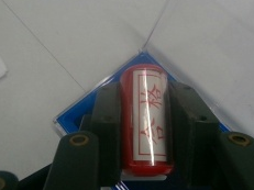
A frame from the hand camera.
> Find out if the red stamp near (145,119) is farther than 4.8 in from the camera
no
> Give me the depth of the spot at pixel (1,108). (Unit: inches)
7.1 in
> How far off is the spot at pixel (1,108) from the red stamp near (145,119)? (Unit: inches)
5.4 in
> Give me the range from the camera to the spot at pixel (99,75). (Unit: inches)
7.5 in
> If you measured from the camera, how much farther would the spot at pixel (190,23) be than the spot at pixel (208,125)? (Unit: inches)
5.4 in
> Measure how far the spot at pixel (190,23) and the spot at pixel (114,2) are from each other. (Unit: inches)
2.8 in
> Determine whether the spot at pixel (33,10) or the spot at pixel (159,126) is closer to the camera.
the spot at pixel (159,126)
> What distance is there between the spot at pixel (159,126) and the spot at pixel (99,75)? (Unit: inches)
4.4 in
